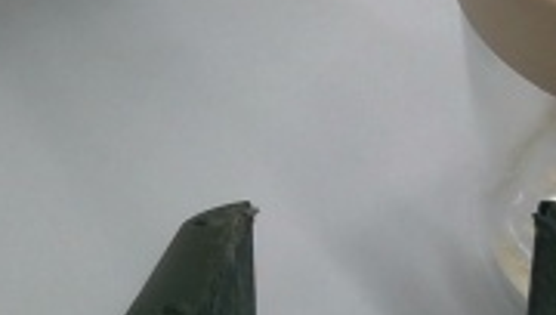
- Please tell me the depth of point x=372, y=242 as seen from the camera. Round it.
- Looks like 17 centimeters.
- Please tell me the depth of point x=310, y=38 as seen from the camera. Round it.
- Looks like 23 centimeters.
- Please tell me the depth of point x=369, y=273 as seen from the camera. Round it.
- Looks like 17 centimeters.
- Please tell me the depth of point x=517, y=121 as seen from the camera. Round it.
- Looks like 18 centimeters.
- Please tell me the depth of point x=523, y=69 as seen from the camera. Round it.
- Looks like 9 centimeters.
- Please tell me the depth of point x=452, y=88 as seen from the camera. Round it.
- Looks like 20 centimeters.
